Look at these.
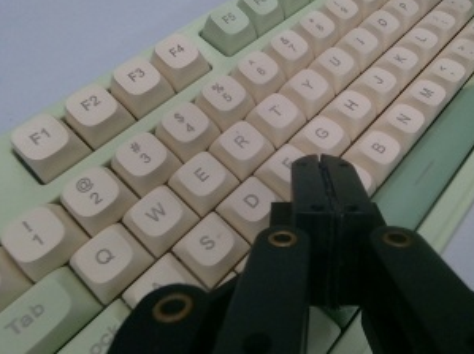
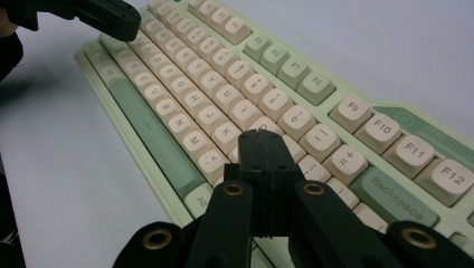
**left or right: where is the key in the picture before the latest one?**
Left.

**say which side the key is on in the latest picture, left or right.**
Right.

